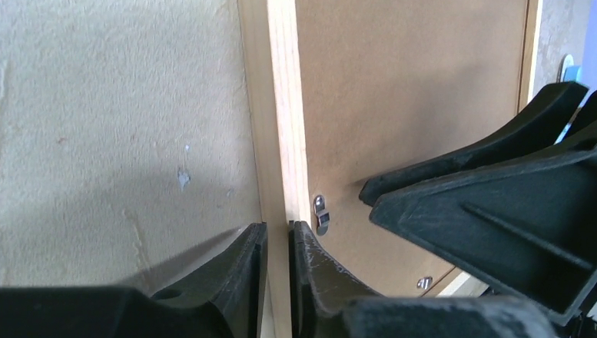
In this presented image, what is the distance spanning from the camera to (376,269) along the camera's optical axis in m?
0.224

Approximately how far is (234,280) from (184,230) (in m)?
0.065

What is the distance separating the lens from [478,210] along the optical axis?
0.132 meters

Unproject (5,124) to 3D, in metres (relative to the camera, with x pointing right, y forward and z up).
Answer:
(-0.087, 0.096, 0.013)

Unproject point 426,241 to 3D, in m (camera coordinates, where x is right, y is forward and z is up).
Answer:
(0.054, 0.138, -0.030)

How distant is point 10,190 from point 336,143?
0.140m

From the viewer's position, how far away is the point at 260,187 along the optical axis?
0.519ft

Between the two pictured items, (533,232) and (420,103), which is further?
(420,103)

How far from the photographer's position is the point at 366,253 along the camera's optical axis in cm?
21.5

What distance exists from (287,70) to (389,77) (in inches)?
3.71

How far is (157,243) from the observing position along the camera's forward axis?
13.1cm

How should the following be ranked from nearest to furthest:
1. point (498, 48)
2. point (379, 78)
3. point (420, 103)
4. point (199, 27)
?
point (199, 27), point (379, 78), point (420, 103), point (498, 48)

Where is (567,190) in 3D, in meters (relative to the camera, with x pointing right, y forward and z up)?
(0.106, 0.129, -0.009)

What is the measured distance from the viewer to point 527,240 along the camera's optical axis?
0.430 ft

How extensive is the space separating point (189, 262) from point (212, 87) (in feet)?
0.247

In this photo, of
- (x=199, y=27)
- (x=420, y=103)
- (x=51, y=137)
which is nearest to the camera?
(x=51, y=137)

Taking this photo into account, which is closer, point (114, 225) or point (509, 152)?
point (114, 225)

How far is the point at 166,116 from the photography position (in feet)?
0.414

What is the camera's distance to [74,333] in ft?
0.099

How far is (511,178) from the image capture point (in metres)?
0.130

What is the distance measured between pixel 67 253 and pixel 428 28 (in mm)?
241

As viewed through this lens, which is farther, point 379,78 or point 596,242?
point 379,78

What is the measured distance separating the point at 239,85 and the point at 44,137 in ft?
0.241
